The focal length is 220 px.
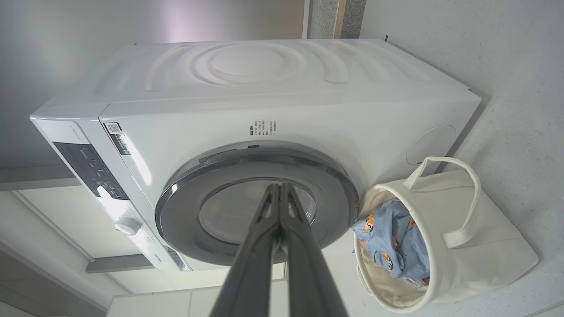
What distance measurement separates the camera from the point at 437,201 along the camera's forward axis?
400mm

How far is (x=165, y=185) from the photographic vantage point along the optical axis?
0.459m

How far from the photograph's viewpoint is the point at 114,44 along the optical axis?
103.5 cm

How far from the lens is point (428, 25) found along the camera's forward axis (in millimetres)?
571

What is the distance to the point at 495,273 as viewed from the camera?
1.137 ft

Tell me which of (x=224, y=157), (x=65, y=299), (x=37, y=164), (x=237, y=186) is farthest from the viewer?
(x=65, y=299)

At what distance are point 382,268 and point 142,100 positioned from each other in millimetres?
692

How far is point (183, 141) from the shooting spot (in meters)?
0.392

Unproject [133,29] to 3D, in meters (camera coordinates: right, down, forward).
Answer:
(-0.703, -0.614, 1.014)

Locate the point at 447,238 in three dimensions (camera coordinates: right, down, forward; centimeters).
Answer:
(27.0, 13.1, 34.1)

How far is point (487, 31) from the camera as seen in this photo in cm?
42.2

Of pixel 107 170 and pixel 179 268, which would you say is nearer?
pixel 107 170

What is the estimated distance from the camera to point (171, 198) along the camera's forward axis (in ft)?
1.441

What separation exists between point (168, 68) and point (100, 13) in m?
0.874

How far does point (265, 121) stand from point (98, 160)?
32.4 centimetres

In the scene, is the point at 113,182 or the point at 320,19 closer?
the point at 113,182

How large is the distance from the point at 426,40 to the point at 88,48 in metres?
1.431

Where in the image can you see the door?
(256, 207)
